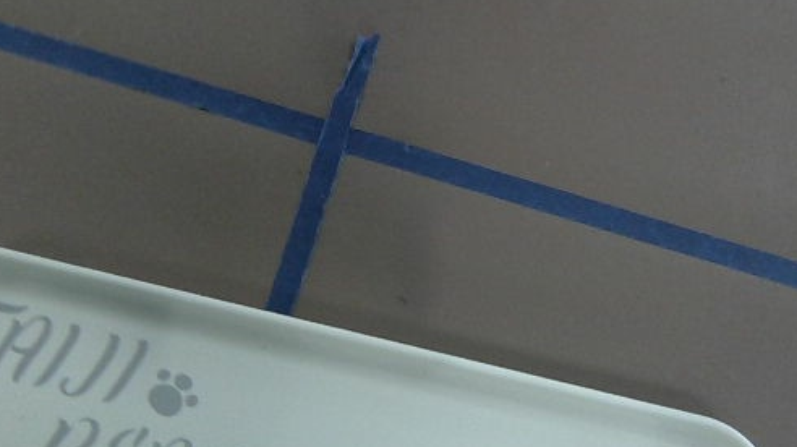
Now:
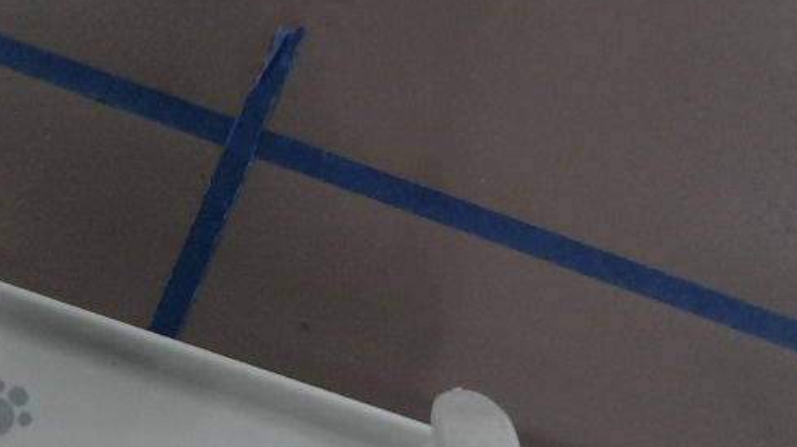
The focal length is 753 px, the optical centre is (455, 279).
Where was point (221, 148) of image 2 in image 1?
[314, 146]
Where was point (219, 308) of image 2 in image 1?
[325, 290]
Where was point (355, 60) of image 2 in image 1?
[427, 59]
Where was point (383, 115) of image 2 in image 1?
[455, 108]
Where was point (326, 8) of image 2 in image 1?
[397, 13]
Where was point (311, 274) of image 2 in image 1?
[403, 255]
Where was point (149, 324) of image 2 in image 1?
[266, 308]
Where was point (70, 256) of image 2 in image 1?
[190, 252]
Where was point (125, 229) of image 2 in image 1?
[236, 225]
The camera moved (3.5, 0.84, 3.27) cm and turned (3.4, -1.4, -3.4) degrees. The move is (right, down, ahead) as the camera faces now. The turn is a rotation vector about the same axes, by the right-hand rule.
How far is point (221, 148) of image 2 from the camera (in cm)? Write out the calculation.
In image 1: (314, 146)
Lens distortion: small
With the camera's turn undone = (314, 146) rotated by (-3.4, 1.4, 3.4) degrees = (341, 185)
Parallax in x = 341 - 221 = 120 px
Pixels from centre = 341 - 455 = -114 px
Depth = (focal length * move right - pixels from centre * move ahead) / parallax = (753 * 3.5 - (-114) * 3.27) / 120 = (2635.5 - (-372.78)) / 120 = 3008.28 / 120 = 25.1 cm
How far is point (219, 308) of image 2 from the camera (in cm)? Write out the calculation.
In image 1: (325, 290)
Lens distortion: small
With the camera's turn undone = (325, 290) rotated by (-3.4, 1.4, 3.4) degrees = (342, 327)
Parallax in x = 342 - 219 = 123 px
Pixels from centre = 342 - 455 = -113 px
Depth = (focal length * move right - pixels from centre * move ahead) / parallax = (753 * 3.5 - (-113) * 3.27) / 123 = (2635.5 - (-369.51)) / 123 = 3005.01 / 123 = 24.4 cm
